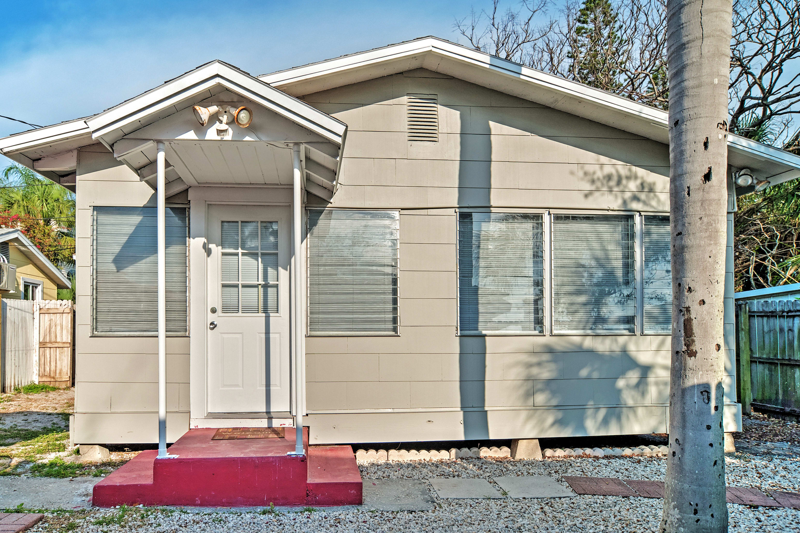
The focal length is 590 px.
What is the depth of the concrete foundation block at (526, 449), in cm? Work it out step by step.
Edges: (510, 449), (541, 449)
True size ≈ 28.4 cm
Size in pixels = 541 - 510 = 31 px
Depth = focal length × true size / size in pixels = 590 × 28.4 / 31 = 540.5 cm
